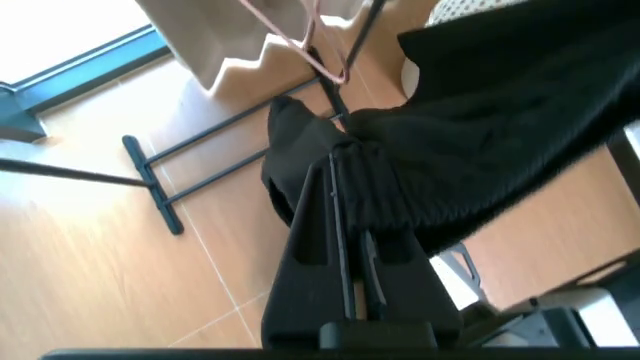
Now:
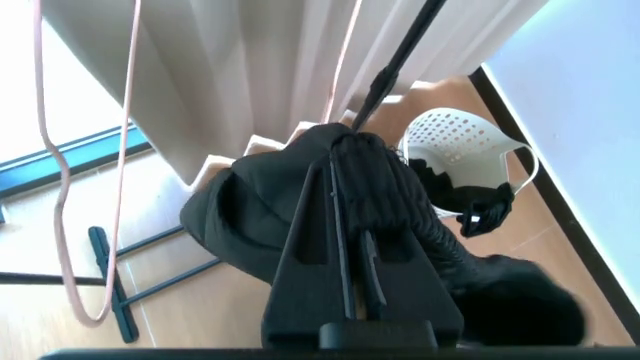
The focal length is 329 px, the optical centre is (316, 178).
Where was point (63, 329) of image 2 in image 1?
[119, 226]
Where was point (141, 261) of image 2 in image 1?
[175, 165]
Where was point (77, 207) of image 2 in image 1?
[108, 118]
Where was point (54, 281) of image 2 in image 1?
[104, 179]
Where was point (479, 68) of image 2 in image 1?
out of view
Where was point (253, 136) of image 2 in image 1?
[268, 35]
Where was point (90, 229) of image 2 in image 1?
[124, 138]
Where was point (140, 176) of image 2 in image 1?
[161, 84]
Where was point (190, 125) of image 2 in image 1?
[203, 21]
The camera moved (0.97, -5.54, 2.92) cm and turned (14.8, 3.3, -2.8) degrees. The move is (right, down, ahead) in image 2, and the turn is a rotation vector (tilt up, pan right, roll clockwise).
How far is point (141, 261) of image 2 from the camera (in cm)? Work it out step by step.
In image 1: (175, 165)
Lens distortion: small
Without the rotation = (175, 165) rotated by (-14.8, -3.3, 2.8) degrees = (147, 244)
Shift in y = 244 - 261 = -17 px
Pixels from centre = 244 - 178 = 66 px
Depth = (focal length * move down - pixels from centre * move ahead) / shift = (329 * (-5.54) - 66 * 2.92) / (-17) = (-1822.66 - 192.72) / (-17) = -2015.38 / (-17) = 118.6 cm
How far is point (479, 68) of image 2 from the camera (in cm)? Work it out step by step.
In image 1: out of view, so can't triangulate
Depth ~ 156.3 cm
